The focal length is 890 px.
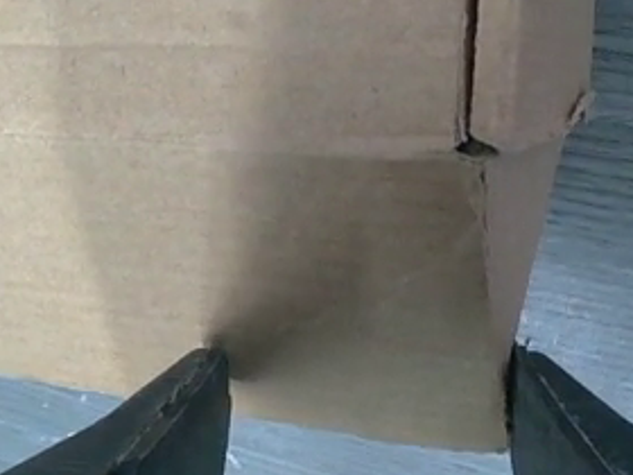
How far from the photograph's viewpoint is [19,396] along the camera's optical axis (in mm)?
271

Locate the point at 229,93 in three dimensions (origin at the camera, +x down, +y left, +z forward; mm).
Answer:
(-21, 13, 133)

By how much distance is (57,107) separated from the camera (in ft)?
0.487

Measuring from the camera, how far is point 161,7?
0.440 feet

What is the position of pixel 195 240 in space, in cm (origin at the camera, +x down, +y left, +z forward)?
(0.1, 1.9, 14.5)

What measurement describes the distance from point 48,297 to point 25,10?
0.052 meters

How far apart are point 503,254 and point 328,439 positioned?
0.110m

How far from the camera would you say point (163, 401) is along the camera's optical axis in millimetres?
117

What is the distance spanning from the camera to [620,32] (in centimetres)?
17.2

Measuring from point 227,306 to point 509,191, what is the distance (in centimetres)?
5.0

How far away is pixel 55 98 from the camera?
0.148 meters

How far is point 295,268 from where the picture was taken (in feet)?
0.456

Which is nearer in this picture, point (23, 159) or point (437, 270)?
point (437, 270)

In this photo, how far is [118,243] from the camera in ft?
0.501

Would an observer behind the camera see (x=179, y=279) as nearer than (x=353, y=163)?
No

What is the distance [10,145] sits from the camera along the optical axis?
15.6 cm

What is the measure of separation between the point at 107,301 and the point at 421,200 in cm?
6.4

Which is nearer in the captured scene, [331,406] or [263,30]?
[263,30]

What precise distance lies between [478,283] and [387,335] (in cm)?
1.8

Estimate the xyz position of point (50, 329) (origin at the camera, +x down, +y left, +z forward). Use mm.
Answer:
(17, 49, 168)

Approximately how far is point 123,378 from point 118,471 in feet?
0.244
